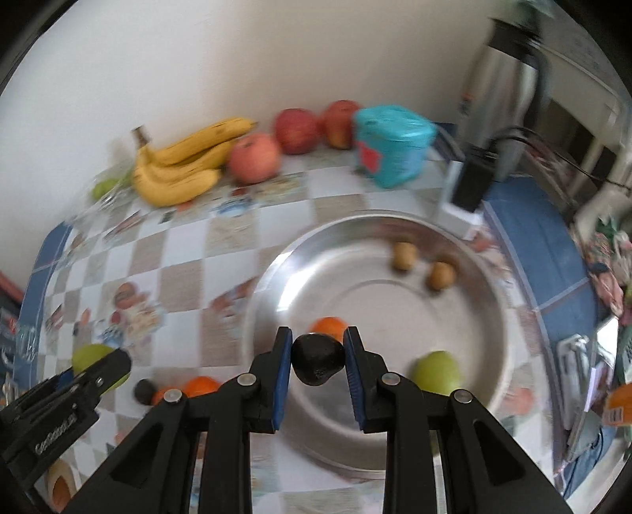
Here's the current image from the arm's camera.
> The dark avocado seen at (318,362) is less than 2 inches from camera, true? Yes or no?
No
> Depth of the round metal tray seen at (494,356) from the viewer, in inches?
6.3
> Quick one: depth of the dark fruit seen at (144,392), in inches?
6.8
> camera to the green fruit seen at (437,374) longer than camera to the surface at (403,245)? Yes or no?
No
> how far apart the green fruit seen at (437,374) and the dark avocado seen at (318,362)
Measure in inches.
4.1
> closer to camera: the surface at (219,414) or the surface at (496,307)?
surface at (219,414)
> depth from camera for the surface at (340,268)
Measure in inches.
9.4
> I want the one farther from the camera, the surface at (212,147) or the surface at (200,418).
surface at (212,147)
